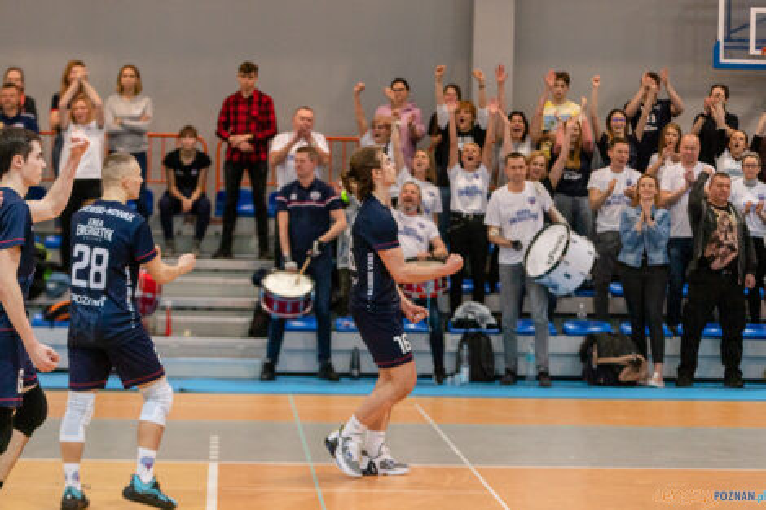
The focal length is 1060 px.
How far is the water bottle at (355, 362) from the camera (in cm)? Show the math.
Edges: (355, 347), (355, 378)
True span ≈ 38.6 cm
Apparent span = 378 - 347 = 31 px
Depth = focal length × true span / apparent span = 1060 × 38.6 / 31 = 1319.9 cm
